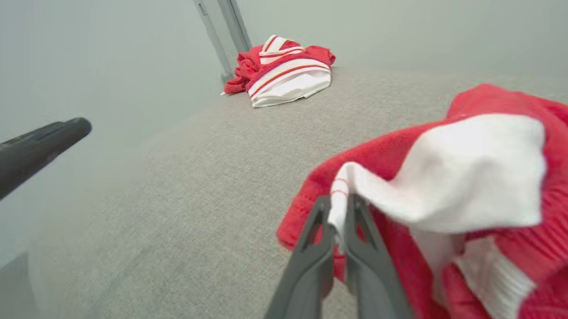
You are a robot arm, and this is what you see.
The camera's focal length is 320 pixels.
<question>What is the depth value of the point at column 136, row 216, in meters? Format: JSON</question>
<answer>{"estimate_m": 0.331}</answer>
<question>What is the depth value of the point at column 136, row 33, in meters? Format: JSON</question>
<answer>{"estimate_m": 0.974}</answer>
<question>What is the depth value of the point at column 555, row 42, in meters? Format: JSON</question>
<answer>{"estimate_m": 0.508}</answer>
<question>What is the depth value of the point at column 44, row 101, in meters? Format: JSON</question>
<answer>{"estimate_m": 0.862}</answer>
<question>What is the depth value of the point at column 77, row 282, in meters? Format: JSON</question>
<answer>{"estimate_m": 0.296}</answer>
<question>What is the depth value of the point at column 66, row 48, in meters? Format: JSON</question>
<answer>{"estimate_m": 0.876}</answer>
